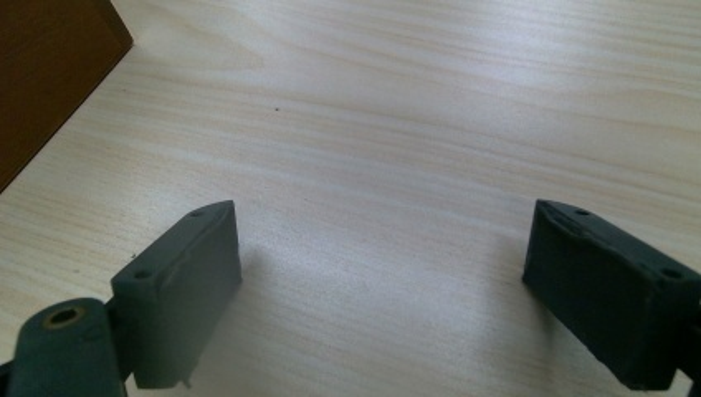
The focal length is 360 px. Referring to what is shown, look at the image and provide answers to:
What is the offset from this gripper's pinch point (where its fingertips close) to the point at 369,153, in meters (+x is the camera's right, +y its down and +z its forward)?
(-0.002, -0.022, 0.011)

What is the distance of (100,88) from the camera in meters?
0.14

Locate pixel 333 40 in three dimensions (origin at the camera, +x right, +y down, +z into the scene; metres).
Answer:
(-0.007, -0.066, 0.150)

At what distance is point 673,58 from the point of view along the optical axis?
0.14m

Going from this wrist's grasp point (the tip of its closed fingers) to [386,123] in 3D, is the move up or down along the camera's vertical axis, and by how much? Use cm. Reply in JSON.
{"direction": "up", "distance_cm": 3.3}

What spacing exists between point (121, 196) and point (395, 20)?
128 millimetres

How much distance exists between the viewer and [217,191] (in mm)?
116

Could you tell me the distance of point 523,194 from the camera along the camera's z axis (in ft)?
0.38

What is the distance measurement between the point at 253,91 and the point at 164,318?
9.6cm

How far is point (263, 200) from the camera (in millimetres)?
114

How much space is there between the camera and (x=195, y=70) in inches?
5.59

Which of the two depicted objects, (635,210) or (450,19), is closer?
(635,210)

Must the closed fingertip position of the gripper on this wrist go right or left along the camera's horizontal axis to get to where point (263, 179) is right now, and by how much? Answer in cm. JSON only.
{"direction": "left", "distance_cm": 3.7}

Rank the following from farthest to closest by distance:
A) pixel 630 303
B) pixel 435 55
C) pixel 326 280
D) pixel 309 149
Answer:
pixel 435 55 > pixel 309 149 > pixel 326 280 > pixel 630 303

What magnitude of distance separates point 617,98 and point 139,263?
0.16m

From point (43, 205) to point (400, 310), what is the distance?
4.55 inches

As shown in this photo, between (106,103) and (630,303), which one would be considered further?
(106,103)

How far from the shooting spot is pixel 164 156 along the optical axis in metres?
0.12

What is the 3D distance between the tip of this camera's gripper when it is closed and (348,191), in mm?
13

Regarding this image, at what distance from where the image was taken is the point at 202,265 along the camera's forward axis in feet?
0.24

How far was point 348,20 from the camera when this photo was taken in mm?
156

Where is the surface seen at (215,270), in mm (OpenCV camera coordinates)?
(-30, 16, 80)

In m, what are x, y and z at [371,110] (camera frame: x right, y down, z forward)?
(0.008, -0.032, 0.132)

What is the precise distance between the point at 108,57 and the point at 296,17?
0.08 m

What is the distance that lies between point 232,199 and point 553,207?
90mm

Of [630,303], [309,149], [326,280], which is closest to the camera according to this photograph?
[630,303]

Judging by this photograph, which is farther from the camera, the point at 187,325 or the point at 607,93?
the point at 607,93
